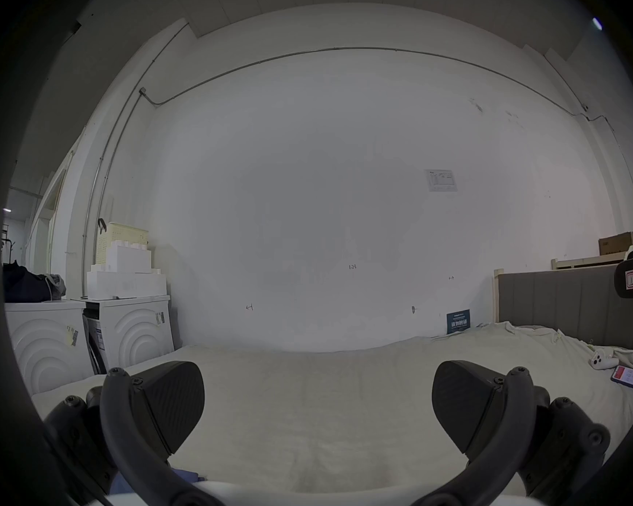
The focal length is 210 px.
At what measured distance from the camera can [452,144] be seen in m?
1.19

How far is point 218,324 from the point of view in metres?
1.22

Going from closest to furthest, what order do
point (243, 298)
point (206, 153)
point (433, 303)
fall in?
point (433, 303) → point (243, 298) → point (206, 153)

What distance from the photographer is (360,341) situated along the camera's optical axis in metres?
1.10

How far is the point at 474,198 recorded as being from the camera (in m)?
1.13

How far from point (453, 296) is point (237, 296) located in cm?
135.7

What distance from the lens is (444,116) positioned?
48.25 inches

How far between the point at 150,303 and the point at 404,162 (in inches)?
74.06

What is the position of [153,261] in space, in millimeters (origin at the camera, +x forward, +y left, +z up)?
(1359, 1346, -55)

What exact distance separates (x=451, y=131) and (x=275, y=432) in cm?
200.1

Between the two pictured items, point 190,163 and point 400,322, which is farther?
point 190,163

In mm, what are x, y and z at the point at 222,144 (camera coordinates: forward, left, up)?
(1393, 745, 873)

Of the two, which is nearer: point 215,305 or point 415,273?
point 415,273

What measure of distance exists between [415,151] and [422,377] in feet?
4.41

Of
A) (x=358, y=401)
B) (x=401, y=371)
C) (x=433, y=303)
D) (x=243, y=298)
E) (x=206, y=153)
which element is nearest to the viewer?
(x=358, y=401)

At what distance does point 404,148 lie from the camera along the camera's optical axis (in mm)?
1225

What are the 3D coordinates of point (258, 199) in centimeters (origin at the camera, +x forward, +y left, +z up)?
(129.1, 37.6, 35.2)

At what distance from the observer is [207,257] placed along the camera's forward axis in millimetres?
1294

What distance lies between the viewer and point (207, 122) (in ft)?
4.79

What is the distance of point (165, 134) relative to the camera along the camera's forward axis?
5.041 feet

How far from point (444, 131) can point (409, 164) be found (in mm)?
511

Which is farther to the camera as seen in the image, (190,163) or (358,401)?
(190,163)

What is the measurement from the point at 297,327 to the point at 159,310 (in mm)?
929
